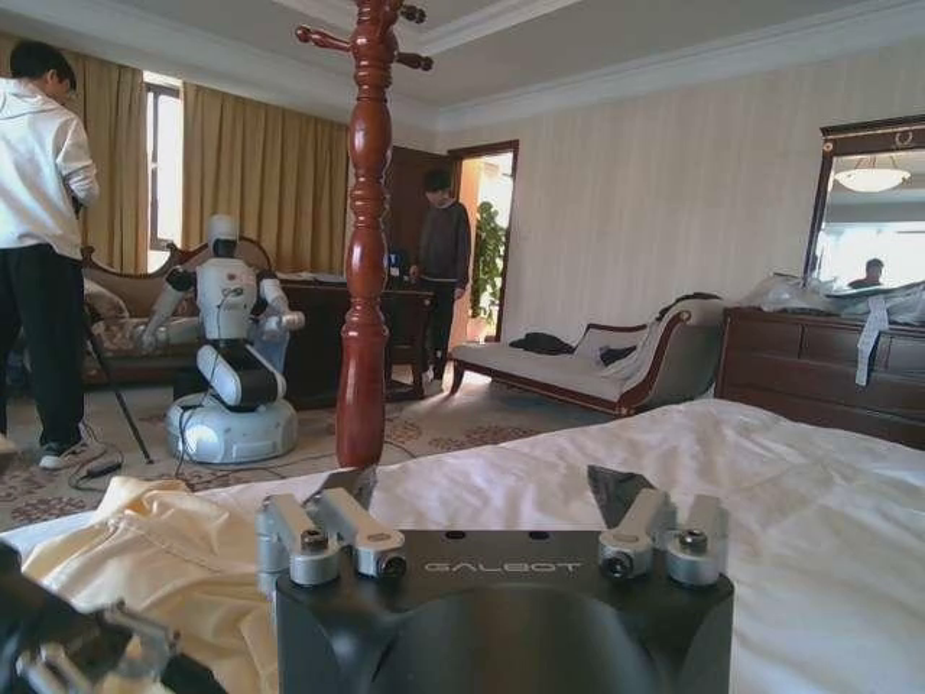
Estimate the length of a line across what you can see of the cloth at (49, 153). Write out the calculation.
Real size ≈ 53.7 cm
Endpoints: (49, 99), (49, 243)
Size in the image = 243 - 99 = 144 px
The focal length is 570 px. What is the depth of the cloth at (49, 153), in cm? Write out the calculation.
Depth = focal length × real size / size in the image = 570 × 53.7 / 144 = 212.6 cm
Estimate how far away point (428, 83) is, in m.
4.715
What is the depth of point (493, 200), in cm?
527.6
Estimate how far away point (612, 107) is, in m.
4.165
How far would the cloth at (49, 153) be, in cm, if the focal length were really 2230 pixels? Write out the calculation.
Depth = focal length × real size / size in the image = 2230 × 53.7 / 144 = 831.6 cm
